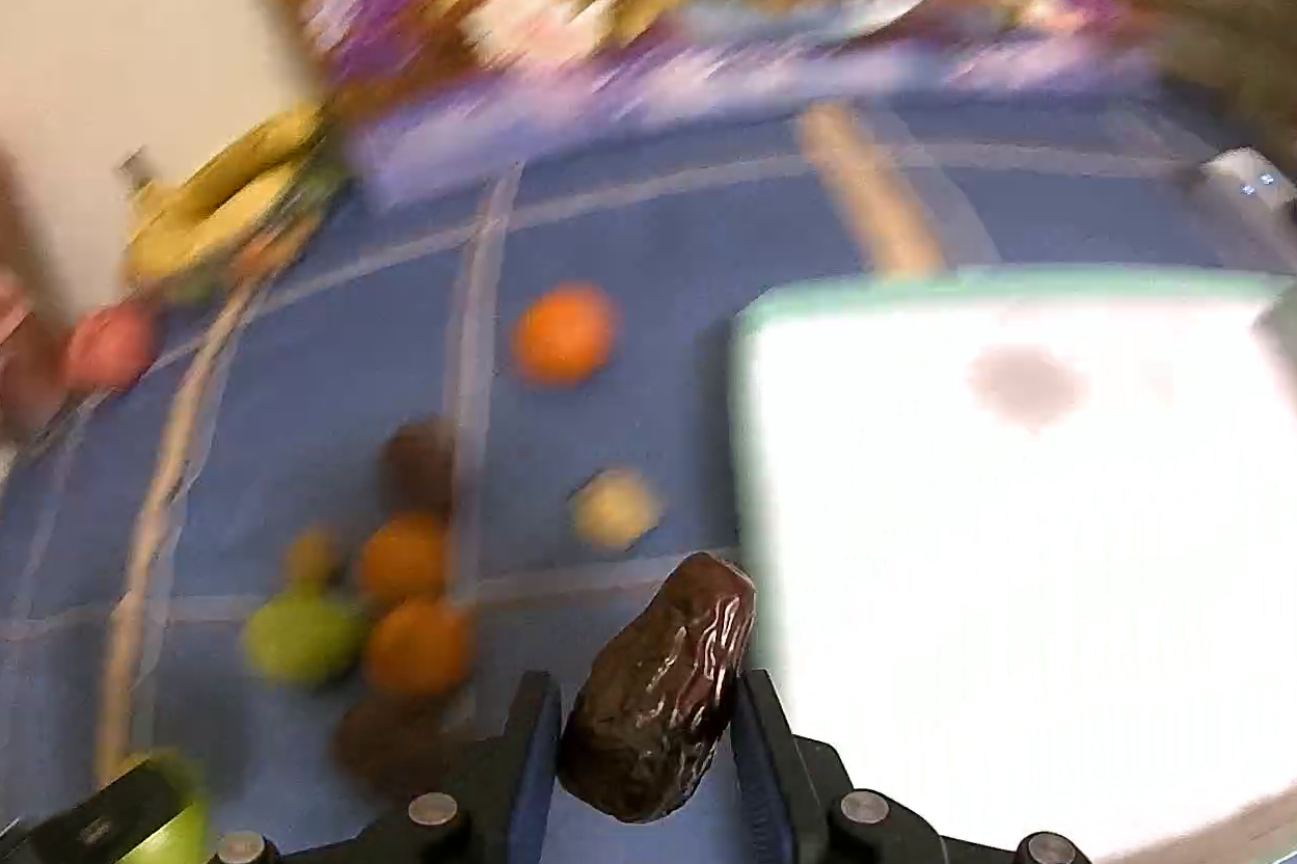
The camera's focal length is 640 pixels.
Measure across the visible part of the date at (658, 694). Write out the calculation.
True size: about 5.6 cm
Edge pixels: (607, 815), (718, 556)
Apparent size = sqrt((718 - 607)^2 + (815 - 556)^2) = 282 px
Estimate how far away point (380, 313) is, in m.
0.328
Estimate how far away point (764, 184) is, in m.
0.299
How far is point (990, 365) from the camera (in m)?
0.224
